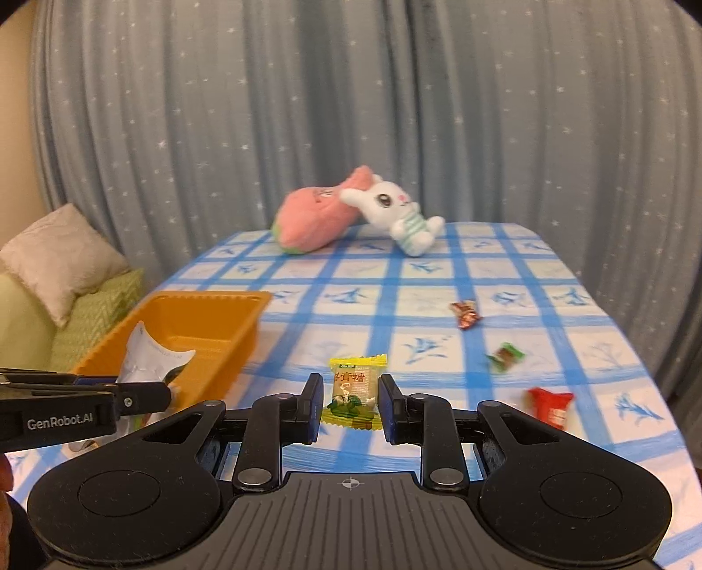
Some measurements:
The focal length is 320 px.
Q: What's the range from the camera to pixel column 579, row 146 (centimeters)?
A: 62.1 cm
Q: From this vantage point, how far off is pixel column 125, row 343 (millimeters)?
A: 370 mm
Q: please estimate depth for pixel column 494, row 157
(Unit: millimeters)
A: 736 mm
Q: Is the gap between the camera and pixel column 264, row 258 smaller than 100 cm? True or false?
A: True
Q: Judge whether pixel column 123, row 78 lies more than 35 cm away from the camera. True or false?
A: True
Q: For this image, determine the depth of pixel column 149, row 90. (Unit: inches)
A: 28.8 in
